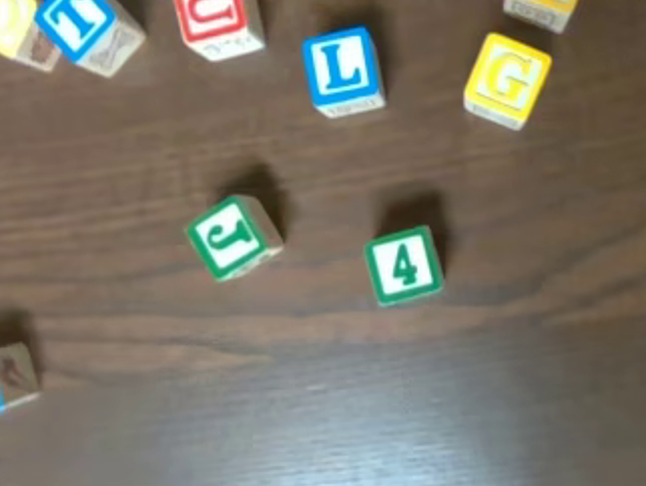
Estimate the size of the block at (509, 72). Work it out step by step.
Physical size ≈ 3.3 cm
Endpoints: (491, 118), (521, 44)
Apparent size = √((521 - 491)² + (118 - 44)²) = 80 px
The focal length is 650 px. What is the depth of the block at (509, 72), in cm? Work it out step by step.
Distance = focal length · physical size / apparent size = 650 · 3.3 / 80 = 26.8 cm
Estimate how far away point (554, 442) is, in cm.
32.9
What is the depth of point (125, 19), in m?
0.308
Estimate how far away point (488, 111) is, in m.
0.293
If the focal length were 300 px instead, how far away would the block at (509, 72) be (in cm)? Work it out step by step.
Distance = focal length · physical size / apparent size = 300 · 3.3 / 80 = 12.4 cm
